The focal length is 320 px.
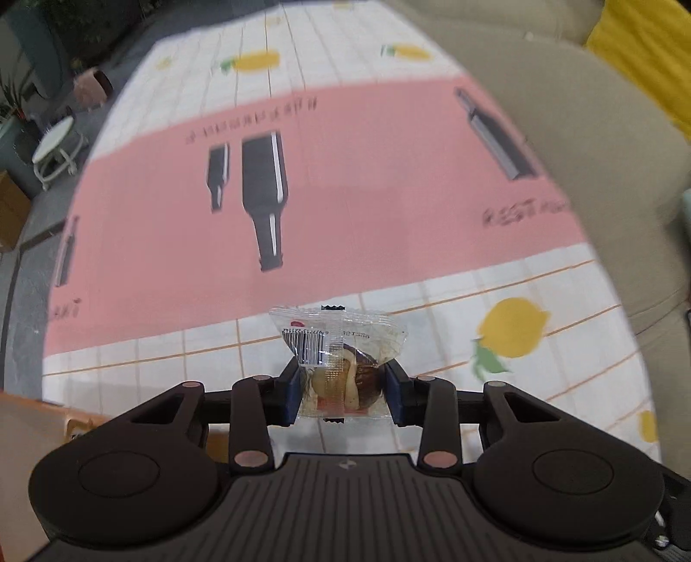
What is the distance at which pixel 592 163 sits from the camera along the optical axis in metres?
0.301

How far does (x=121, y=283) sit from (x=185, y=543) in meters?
0.288

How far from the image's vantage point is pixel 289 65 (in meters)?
0.384

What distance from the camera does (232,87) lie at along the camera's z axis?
0.368m

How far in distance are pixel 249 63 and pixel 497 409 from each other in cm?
53.9

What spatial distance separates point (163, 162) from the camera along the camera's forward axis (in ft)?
1.020

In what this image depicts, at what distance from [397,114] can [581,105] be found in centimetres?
33.9

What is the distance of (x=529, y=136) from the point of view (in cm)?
31.7

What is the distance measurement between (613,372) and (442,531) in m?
0.269

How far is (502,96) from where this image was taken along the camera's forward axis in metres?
0.352

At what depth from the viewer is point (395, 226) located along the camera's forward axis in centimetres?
26.2

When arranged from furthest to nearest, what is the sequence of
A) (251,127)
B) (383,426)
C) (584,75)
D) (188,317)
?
1. (584,75)
2. (251,127)
3. (188,317)
4. (383,426)

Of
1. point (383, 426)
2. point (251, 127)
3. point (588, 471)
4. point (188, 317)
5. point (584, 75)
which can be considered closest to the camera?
point (588, 471)

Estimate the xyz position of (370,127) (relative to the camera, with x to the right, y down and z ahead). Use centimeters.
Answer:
(2.6, -17.3, 31.5)

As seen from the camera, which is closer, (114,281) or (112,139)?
(114,281)

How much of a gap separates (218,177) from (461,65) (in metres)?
0.399

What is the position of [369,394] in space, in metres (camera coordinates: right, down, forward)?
(0.010, 0.046, 0.136)

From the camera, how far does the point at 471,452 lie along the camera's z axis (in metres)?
0.187

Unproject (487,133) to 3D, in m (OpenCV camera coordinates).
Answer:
(0.158, -0.174, 0.307)

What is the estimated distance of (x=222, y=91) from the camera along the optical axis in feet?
1.201

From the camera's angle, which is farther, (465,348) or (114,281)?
(114,281)

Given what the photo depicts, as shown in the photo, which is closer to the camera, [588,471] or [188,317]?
[588,471]

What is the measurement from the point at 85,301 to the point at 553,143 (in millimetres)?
559
